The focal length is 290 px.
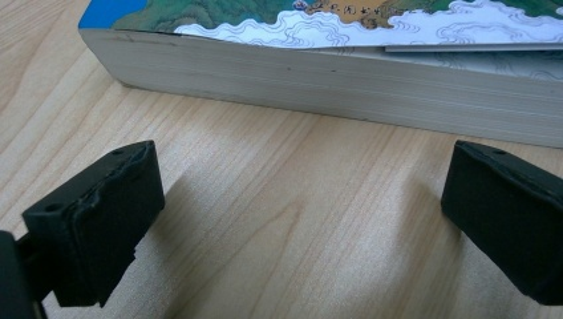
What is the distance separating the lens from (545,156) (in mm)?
104

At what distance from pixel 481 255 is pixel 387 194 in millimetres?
34

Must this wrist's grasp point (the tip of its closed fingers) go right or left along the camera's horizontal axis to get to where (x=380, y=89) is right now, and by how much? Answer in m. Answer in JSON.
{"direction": "right", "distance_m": 0.022}

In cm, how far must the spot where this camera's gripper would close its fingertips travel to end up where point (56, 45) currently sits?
11.7

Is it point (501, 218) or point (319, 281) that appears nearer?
point (501, 218)

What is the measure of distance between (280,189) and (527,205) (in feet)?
0.212

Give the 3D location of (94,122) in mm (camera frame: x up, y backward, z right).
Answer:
(14, -107, -70)

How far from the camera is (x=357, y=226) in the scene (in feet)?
0.308

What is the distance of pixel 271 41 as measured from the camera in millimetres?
83

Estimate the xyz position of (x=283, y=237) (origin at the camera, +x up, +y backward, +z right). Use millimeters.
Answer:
(-25, -92, 1)

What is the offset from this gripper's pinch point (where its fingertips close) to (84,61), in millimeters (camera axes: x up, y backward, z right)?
(42, -7, -91)

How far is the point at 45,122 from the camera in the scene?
0.350ft

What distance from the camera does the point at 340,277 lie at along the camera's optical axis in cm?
8.8

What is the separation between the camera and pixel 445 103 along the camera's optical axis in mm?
93

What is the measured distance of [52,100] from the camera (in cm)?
11.0

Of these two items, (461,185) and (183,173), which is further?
(183,173)

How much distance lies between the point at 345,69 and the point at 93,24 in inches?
3.08

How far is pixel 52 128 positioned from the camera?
10.6 cm

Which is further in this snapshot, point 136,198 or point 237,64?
point 237,64

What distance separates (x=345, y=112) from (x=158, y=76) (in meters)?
0.069

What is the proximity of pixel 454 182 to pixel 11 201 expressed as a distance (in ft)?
0.461

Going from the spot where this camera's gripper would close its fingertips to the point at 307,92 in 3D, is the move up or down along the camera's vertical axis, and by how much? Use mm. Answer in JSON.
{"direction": "up", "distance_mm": 25}

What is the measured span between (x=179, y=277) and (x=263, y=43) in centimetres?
7.4

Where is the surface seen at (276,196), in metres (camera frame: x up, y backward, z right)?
(-0.012, -0.097, -0.002)

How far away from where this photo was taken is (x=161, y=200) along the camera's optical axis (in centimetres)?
8.7
